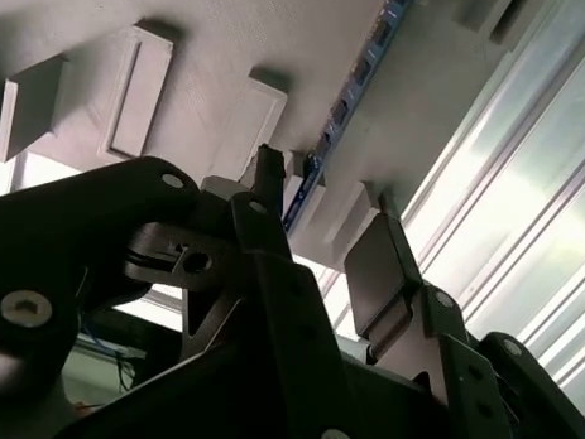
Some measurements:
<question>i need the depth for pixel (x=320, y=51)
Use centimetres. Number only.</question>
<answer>20.2</answer>
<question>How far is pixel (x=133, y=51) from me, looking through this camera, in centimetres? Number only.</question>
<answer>19.0</answer>
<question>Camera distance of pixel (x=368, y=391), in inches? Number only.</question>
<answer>3.4</answer>
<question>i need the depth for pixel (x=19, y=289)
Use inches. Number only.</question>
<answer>2.7</answer>
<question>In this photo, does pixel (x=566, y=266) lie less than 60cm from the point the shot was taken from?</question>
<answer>Yes.</answer>
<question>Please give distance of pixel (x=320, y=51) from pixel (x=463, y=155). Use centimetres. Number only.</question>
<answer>8.0</answer>
